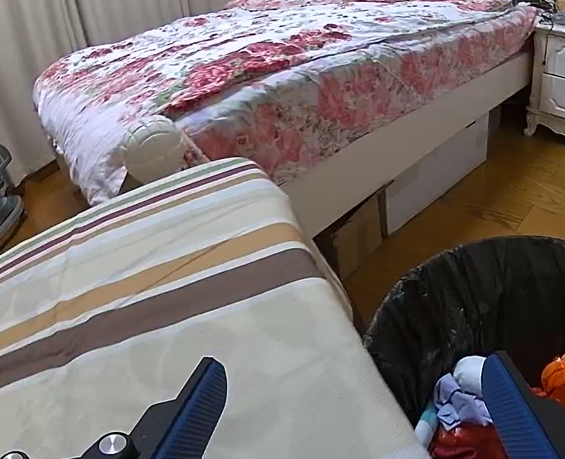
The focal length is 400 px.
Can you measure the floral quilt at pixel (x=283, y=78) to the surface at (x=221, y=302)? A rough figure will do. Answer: Just about 55cm.
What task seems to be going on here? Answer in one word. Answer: Tidying
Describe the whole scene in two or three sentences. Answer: A surface covered with a cream cloth with brown, tan, maroon and green stripes is in front, with the dark jaws of a gripper at the bottom edge. To the right is a bin lined with black plastic that holds crumpled white, lilac, red and orange items. Behind them, a bed with a pink and red floral cover stands on a wooden floor, with boxes stored underneath.
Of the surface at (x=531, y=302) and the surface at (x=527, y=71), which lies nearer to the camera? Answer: The closer one is the surface at (x=531, y=302).
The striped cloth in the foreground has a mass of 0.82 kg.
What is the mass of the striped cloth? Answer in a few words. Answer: 0.82 kg
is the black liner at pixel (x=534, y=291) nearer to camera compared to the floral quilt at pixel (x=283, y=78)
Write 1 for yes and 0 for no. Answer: 1
